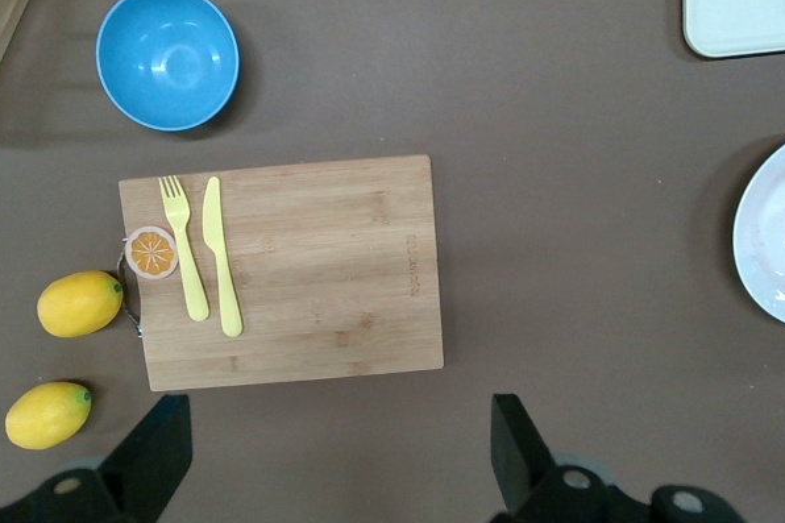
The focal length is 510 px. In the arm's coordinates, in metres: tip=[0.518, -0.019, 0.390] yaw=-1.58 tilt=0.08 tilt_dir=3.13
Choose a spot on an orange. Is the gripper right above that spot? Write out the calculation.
Orange: pixel (152, 247)
Going straight down, the gripper lands at: (364, 211)
Offset right in the picture: about -0.228 m
Offset up in the picture: about -0.031 m
Picture right, in the arm's axes = (cos(yaw), sin(yaw)) = (cos(-1.58), sin(-1.58)) = (-0.009, -1.000)
Picture up, in the arm's axes = (-sin(yaw), cos(yaw)) = (1.000, -0.009)
Move = offset right * picture right + offset up * picture up = -0.228 * (-0.009, -1.000) + (-0.031) * (1.000, -0.009) = (-0.029, 0.228) m
Goal = tip + move = (0.518, -0.019) + (-0.029, 0.228) = (0.489, 0.209) m
Distance to move = sqrt((-0.029)^2 + 0.228^2) = 0.230 m
Lined up (within 0.02 m)? 0.230 >= 0.02, so no
